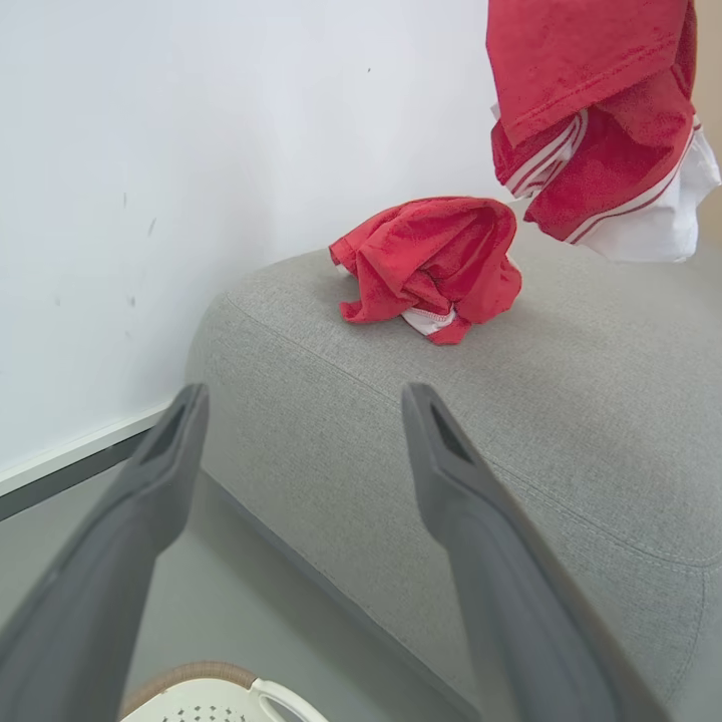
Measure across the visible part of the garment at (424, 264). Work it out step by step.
Physical size: about 12.5 cm
Endpoints: (419, 200), (432, 340)
Size in the image = sqrt((432 - 419)^2 + (340 - 200)^2) = 141 px
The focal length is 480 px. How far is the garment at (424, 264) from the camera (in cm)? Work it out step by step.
Distance from the camera = focal length * physical size / size in the image = 480 * 12.5 / 141 = 42.6 cm
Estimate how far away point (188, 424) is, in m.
0.098
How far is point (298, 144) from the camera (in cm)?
69.3
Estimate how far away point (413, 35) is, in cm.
75.8
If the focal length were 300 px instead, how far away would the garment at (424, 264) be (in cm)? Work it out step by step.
Distance from the camera = focal length * physical size / size in the image = 300 * 12.5 / 141 = 26.6 cm
